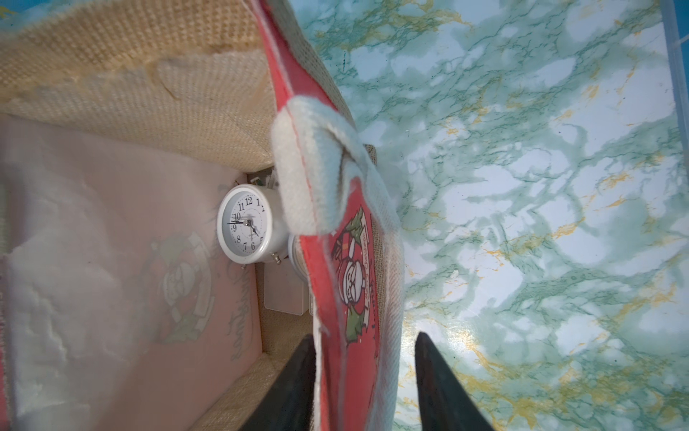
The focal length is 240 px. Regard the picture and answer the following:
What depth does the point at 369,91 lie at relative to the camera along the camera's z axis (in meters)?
0.30

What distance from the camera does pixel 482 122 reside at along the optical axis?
28.2 centimetres

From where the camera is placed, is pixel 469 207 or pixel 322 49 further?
pixel 322 49

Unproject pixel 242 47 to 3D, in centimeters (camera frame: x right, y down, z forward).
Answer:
(-4.1, -5.4, 8.6)

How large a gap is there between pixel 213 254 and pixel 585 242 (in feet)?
1.32

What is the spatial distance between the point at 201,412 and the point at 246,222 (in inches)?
6.81

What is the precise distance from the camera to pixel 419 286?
293 mm

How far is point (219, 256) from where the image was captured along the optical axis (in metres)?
0.26

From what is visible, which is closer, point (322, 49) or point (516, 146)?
point (516, 146)

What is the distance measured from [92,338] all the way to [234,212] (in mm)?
136

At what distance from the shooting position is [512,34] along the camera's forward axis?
0.911ft

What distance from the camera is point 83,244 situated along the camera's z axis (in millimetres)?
152

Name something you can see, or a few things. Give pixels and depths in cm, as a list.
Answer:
- white clock (246,227): 26.3 cm

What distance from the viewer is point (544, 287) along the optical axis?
272 millimetres

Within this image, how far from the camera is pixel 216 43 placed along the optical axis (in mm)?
90

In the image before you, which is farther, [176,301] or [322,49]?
[322,49]

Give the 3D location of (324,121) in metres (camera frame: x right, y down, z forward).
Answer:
(-0.009, -0.024, 0.067)

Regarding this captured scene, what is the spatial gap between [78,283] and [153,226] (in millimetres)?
56
